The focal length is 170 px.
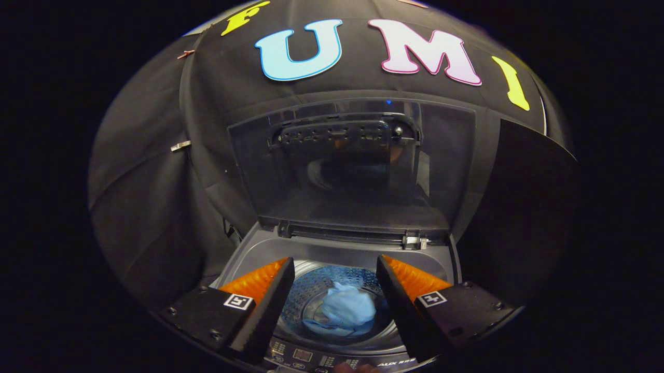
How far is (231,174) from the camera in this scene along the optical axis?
29.03 inches

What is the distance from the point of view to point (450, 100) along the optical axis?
366mm

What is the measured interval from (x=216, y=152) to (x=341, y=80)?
0.68 meters

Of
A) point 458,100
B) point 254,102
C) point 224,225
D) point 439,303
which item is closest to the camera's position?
point 439,303

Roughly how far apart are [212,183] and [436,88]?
1.10 m

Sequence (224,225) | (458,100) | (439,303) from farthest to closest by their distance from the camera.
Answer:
1. (224,225)
2. (458,100)
3. (439,303)

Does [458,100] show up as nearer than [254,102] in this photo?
Yes

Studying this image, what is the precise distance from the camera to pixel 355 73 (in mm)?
392

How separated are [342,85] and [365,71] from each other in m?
0.10

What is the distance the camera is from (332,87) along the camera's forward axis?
1.426 feet

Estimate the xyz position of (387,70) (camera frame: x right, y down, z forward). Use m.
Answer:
(0.153, -0.425, 0.363)

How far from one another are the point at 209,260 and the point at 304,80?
1.21 metres

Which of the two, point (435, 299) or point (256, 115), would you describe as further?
point (256, 115)

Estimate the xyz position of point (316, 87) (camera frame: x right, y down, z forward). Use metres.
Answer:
(-0.065, -0.389, 0.442)

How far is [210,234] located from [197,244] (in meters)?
0.12

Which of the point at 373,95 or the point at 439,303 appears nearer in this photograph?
the point at 439,303

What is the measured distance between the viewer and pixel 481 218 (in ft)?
0.81

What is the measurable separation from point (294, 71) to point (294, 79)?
36 millimetres

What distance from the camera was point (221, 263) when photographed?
82.1cm

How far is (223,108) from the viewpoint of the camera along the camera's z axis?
51.7 cm

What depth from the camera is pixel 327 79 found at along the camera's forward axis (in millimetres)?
417

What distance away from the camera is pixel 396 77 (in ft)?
1.22

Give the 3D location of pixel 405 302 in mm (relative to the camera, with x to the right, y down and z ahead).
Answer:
(41, 74, 74)
